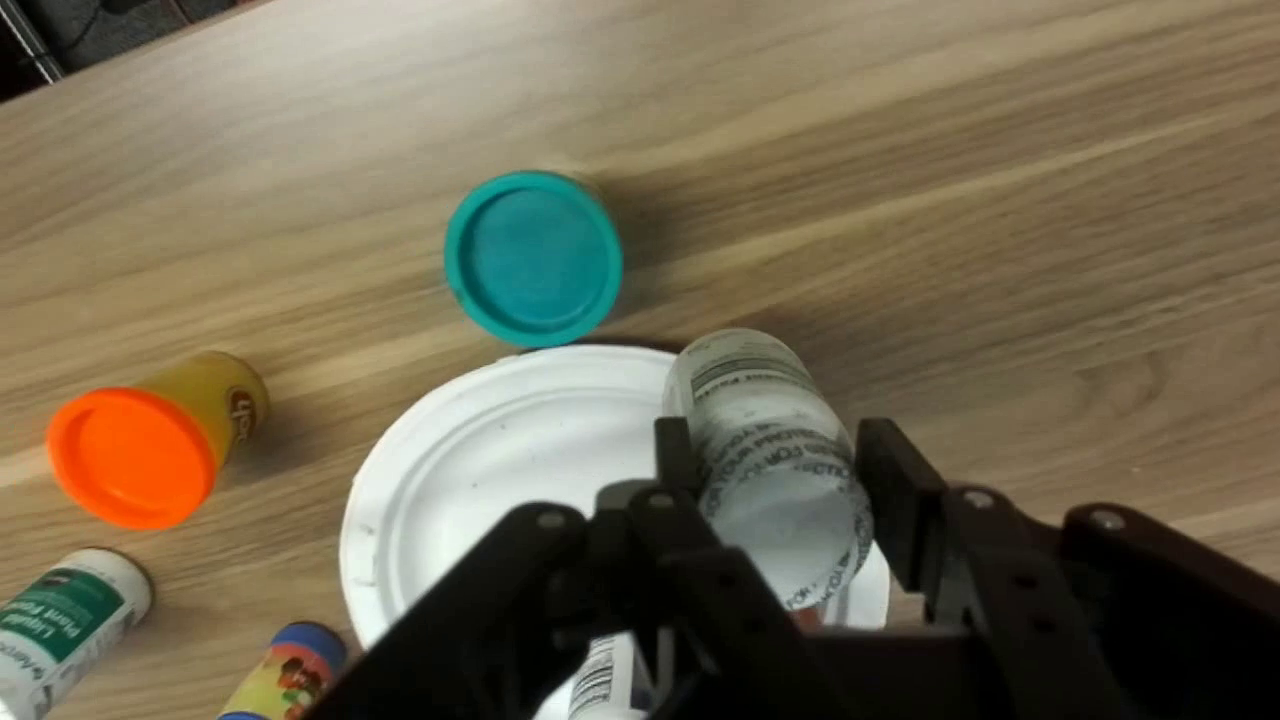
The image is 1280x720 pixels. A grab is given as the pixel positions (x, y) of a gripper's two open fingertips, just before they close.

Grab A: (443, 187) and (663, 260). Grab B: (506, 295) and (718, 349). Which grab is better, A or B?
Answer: A

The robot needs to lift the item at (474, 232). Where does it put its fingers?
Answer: [[454, 166], [641, 307]]

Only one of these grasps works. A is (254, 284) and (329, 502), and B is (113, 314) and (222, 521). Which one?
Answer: B

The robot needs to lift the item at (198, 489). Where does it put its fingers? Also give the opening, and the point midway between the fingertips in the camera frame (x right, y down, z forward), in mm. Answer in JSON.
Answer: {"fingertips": [[104, 343], [255, 494]], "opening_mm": 73, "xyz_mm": [-167, 21, 266]}

